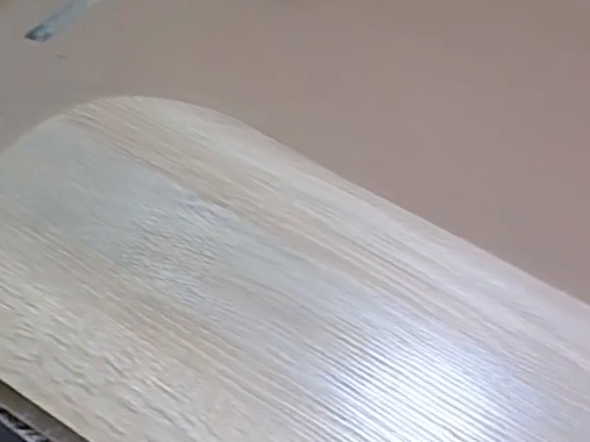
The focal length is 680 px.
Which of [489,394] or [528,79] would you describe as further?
[528,79]

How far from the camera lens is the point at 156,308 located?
438 millimetres

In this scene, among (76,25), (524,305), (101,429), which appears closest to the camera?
(101,429)

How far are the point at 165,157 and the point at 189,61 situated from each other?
15.0 centimetres

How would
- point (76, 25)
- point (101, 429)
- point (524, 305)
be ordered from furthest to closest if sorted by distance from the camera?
point (76, 25)
point (524, 305)
point (101, 429)

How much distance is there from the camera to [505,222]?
609mm

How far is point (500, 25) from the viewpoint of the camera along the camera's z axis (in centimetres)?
60.8

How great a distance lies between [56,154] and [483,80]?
0.371 metres

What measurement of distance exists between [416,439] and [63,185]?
0.285m

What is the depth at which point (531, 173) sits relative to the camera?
60.2 cm

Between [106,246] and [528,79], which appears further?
[528,79]

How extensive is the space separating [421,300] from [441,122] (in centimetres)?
23.0

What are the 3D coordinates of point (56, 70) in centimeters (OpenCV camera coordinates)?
(-20.0, -12.7, 56.0)

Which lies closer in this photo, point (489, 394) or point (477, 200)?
point (489, 394)

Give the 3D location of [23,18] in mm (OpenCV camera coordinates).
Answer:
(-235, -176, 575)

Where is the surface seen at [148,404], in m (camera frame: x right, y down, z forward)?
(-0.090, 0.112, 0.413)

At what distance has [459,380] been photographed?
428 mm

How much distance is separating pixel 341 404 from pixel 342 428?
1.5 cm

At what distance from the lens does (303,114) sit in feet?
2.053

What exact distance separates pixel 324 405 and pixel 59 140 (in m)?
0.260

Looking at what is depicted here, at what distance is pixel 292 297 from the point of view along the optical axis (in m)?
0.449

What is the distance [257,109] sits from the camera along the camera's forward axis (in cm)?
61.8

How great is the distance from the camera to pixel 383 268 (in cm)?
45.5
